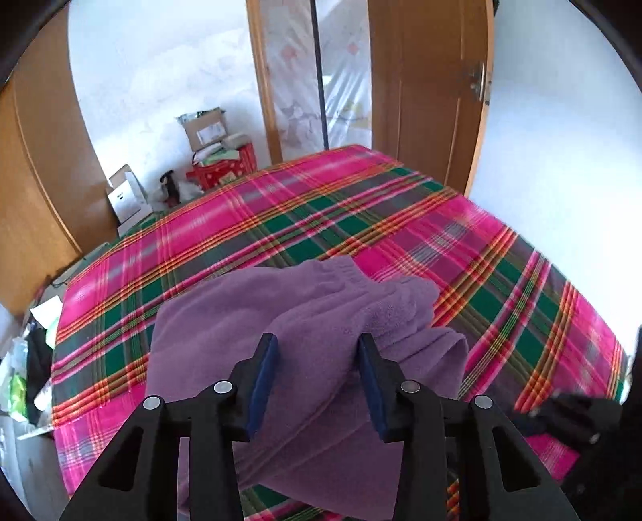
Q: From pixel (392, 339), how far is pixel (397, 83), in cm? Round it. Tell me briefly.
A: Straight-line distance, pixel (392, 339) to pixel (397, 83): 161 centimetres.
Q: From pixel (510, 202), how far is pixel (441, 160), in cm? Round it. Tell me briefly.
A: Straight-line distance, pixel (510, 202) to pixel (441, 160): 46 centimetres.
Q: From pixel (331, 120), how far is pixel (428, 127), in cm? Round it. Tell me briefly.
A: Straight-line distance, pixel (331, 120) to pixel (428, 127): 77 centimetres.
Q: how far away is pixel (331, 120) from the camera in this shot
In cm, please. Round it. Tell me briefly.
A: From where the picture was taken, pixel (331, 120) is about 153 centimetres away.
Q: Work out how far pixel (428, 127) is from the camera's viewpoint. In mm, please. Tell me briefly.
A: The camera is separated from pixel (428, 127) by 1040 millimetres.
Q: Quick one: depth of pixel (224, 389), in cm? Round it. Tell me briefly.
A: The camera is separated from pixel (224, 389) by 8 centimetres.
